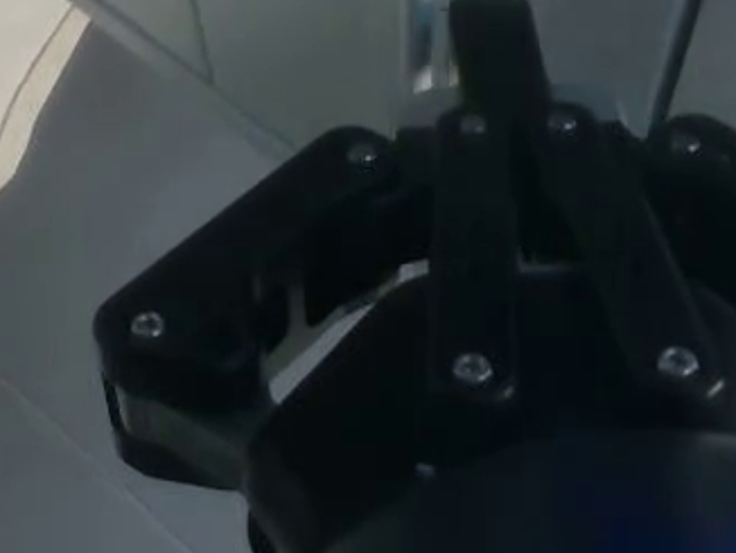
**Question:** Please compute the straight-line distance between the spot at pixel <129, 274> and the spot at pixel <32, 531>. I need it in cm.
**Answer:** around 26.7 cm

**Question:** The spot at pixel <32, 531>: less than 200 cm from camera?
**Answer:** yes

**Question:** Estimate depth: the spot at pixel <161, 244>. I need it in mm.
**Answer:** around 1324 mm

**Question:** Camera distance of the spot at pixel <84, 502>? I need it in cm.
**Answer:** around 131.1 cm

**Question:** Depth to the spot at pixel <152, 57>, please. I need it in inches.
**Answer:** around 18.0 in

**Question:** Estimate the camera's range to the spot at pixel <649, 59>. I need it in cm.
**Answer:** around 26.1 cm

